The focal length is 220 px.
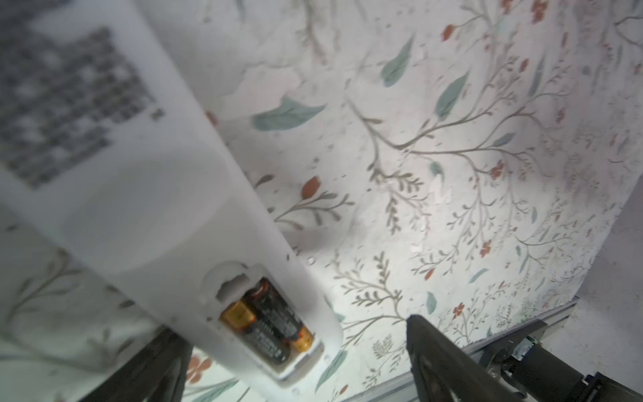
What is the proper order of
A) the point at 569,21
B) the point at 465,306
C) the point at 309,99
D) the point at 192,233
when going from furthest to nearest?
the point at 465,306, the point at 569,21, the point at 309,99, the point at 192,233

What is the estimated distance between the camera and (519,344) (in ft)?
1.06

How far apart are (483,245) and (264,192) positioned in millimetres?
215

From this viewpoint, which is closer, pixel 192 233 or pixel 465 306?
pixel 192 233

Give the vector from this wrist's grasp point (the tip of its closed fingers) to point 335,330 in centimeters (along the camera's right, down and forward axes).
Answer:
(1.8, 1.1, 1.9)

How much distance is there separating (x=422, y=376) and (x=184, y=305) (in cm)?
9.0

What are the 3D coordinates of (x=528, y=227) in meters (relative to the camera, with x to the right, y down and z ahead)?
(0.241, 0.029, 0.239)

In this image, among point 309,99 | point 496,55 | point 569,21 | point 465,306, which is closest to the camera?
point 309,99

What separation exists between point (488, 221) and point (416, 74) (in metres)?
0.15

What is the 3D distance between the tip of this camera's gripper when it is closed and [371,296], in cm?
7.4

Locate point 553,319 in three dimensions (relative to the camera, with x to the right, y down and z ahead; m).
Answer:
(0.477, 0.214, 0.428)

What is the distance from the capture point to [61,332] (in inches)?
3.03

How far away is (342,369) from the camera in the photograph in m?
0.16

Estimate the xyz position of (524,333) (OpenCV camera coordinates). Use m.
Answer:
(0.336, 0.190, 0.339)

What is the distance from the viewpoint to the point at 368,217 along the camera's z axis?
0.414 feet

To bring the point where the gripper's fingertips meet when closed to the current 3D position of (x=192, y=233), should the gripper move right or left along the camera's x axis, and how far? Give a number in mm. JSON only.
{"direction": "left", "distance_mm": 32}

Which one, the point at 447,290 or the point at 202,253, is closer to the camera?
the point at 202,253

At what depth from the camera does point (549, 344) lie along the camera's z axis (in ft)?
1.58

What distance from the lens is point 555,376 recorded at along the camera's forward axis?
0.970 feet

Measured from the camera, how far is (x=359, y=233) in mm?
127

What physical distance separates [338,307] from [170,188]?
11.7cm

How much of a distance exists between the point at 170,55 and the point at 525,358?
50.2 cm

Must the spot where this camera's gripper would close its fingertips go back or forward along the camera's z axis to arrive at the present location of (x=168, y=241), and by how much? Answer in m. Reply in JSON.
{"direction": "back", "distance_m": 0.030}

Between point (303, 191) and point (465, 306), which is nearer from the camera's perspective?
point (303, 191)

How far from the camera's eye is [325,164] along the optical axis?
0.10 m

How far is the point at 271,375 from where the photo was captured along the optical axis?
3.81 inches

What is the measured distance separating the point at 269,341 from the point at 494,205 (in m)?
0.21
